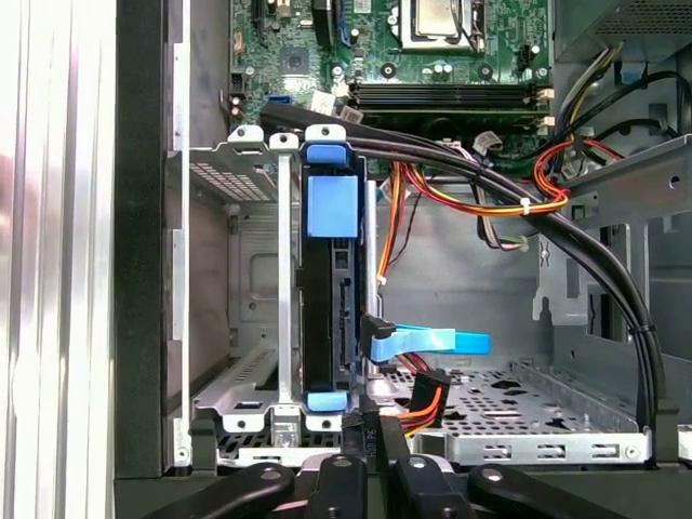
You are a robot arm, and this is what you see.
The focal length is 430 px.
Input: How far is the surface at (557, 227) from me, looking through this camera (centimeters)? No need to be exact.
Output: about 24 centimeters
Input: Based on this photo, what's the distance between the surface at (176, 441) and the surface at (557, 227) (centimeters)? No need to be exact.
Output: about 22 centimeters
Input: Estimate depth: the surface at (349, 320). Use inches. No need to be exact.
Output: about 7 inches
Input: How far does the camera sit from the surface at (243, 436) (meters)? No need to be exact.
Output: about 0.18 meters
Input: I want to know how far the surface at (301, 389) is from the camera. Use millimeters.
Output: about 187 millimeters
